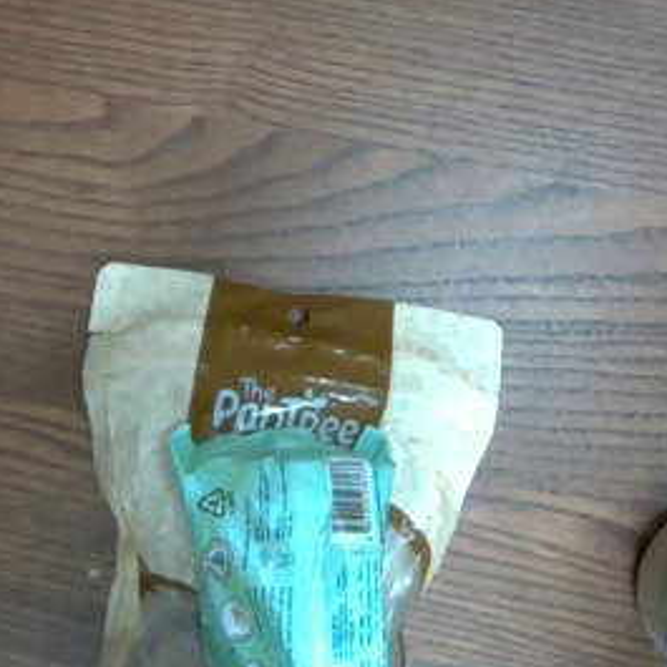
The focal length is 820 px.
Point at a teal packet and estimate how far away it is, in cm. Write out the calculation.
Location: (285, 494)
Endpoints: (199, 602), (383, 596)
Size in pixels = sqrt((383 - 199)^2 + (602 - 596)^2) = 184 px
Actual size: about 6.0 cm
Distance from the camera = focal length * actual size / size in pixels = 820 * 6.0 / 184 = 26.7 cm
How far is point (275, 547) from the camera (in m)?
0.262
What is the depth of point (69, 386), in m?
0.316
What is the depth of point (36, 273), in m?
0.317
